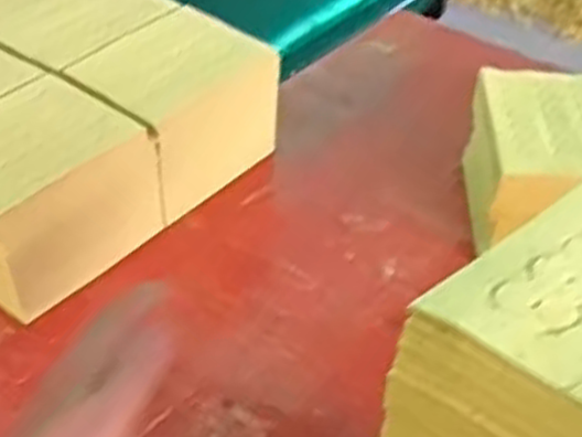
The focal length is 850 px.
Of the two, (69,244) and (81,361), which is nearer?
(81,361)

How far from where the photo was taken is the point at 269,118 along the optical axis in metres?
0.827

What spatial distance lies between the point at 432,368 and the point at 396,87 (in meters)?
0.802

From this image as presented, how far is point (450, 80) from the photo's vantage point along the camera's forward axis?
3.389 ft

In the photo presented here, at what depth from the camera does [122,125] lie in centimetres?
68.9

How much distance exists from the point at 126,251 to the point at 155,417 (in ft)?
0.582

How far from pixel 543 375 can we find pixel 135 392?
10.23 inches

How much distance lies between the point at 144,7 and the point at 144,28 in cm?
3.3

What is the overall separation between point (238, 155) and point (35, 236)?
232mm

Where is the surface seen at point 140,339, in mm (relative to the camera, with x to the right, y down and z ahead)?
(-80, 65, 450)

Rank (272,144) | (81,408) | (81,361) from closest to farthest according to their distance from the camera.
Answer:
(81,408)
(81,361)
(272,144)

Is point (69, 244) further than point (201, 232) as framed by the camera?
No

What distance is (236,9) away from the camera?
2480 mm

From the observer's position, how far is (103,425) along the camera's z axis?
0.420 m

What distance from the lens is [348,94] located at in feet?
3.216

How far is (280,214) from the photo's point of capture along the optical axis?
806mm

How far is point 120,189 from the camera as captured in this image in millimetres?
698

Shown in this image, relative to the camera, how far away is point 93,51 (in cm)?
77.9

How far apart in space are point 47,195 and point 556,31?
7.903 ft

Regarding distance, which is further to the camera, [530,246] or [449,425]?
[530,246]

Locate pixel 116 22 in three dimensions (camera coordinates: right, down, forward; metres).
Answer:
(-0.165, -0.184, 0.805)

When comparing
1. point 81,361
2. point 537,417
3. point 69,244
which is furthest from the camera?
point 69,244

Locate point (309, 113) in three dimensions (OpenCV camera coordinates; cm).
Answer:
(1.9, -11.3, 93.0)
